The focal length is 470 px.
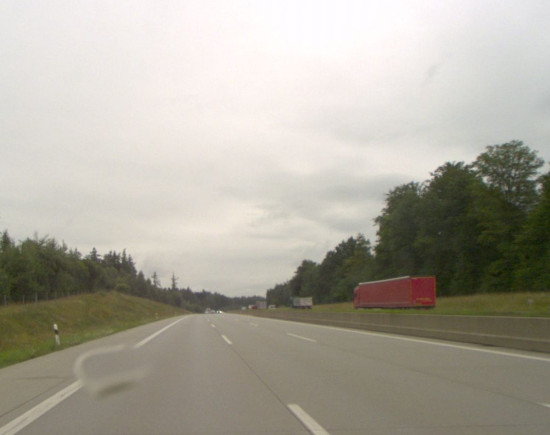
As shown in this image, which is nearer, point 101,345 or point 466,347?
point 466,347

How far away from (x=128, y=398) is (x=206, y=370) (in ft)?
12.3

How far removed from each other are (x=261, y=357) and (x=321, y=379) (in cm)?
448

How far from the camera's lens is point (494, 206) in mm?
86923

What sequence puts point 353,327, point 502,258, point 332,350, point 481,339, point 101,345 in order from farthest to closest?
point 502,258 → point 353,327 → point 101,345 → point 481,339 → point 332,350

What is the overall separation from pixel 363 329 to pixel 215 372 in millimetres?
18160

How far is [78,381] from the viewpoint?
9833 millimetres

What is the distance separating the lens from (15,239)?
7225 cm

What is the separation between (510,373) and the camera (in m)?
10.8

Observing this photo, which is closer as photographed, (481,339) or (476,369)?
(476,369)

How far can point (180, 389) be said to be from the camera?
8.84 metres

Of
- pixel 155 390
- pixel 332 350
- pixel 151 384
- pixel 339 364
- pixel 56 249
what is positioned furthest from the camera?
pixel 56 249

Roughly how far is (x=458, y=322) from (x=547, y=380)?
361 inches

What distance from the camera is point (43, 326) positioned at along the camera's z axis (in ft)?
93.9

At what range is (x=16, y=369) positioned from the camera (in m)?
11.9

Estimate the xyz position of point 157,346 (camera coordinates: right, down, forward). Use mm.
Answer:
(-4995, 5381, 18640)

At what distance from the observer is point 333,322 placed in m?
34.6

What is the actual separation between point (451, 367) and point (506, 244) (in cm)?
7328

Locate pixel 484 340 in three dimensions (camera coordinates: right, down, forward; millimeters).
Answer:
(6952, 4344, 17169)

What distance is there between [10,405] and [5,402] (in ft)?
1.10

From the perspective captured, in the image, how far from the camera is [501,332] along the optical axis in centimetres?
1653

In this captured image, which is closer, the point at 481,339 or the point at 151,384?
the point at 151,384

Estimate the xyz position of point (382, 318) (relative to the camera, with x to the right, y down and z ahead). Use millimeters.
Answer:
(5512, 5524, 26066)
